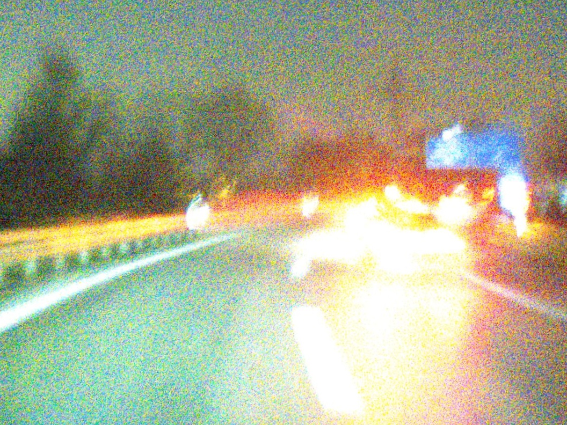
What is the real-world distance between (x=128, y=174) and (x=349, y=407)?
37.2 metres

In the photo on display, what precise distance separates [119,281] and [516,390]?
9.65 metres

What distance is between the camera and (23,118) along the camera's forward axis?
39.4 meters

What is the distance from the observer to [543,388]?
7680mm

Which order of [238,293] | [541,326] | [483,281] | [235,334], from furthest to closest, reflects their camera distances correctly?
[483,281] > [238,293] > [541,326] > [235,334]

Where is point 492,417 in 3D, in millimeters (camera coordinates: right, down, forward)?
(1570, 1473, 6652)

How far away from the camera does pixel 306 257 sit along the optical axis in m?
24.0

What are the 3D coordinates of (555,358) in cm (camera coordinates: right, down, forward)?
(285, 146, 927)

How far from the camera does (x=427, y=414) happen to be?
6.58m

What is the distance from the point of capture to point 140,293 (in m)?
14.2

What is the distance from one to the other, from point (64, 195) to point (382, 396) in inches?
977

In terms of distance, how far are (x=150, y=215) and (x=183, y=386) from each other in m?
36.3

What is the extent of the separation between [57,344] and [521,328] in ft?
19.2

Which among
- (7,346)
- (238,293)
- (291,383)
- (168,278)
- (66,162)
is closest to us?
(291,383)

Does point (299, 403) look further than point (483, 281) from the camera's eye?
No

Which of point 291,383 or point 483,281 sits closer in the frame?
point 291,383

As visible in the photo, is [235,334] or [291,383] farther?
[235,334]

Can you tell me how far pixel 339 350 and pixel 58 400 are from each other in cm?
351

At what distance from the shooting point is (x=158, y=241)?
28.3m

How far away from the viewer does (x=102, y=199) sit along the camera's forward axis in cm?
3464

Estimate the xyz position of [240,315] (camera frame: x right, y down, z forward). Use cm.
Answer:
(-57, 131, 1150)

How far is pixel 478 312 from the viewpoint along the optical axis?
13190 millimetres

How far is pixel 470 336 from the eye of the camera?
10.6 metres
